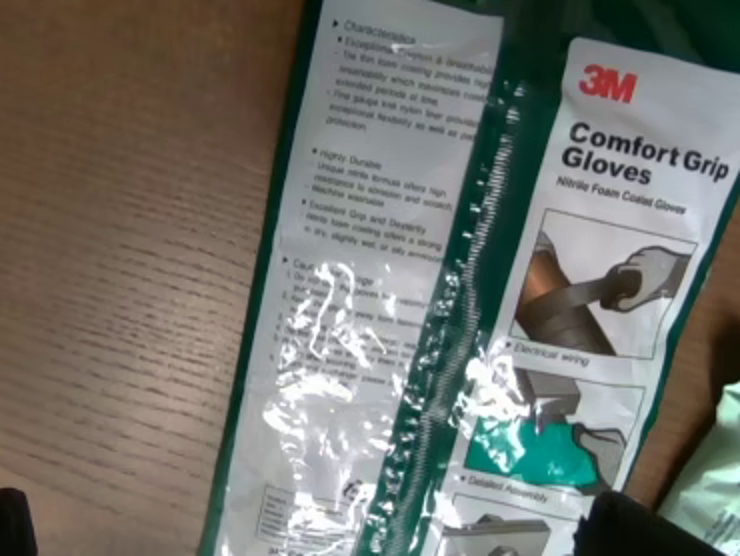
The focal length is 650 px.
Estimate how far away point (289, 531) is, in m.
0.22
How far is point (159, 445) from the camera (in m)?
0.23
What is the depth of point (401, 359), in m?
0.20
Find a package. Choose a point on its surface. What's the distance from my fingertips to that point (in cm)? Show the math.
Where the fingertips would meet: pixel (294, 527), depth ≈ 9.5 cm
Package: pixel (543, 77), depth ≈ 17.7 cm
Ahead = object depth − fingertip depth = 17.7 − 9.5 = 8.2 cm
Right of the fingertips ≈ 6.7 cm
Down from the fingertips ≈ -9.4 cm
Distance = √(ahead² + right² + down²) = √(8.2² + 6.7² + (-9.4)²) = 14.2 cm
